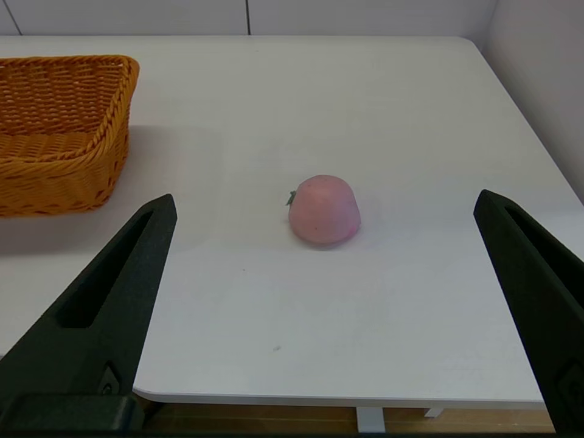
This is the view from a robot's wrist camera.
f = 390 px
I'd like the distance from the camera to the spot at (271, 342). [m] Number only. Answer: 0.277
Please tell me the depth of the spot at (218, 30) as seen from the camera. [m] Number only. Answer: 0.655
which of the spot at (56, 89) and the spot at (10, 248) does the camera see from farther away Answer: spot at (56, 89)
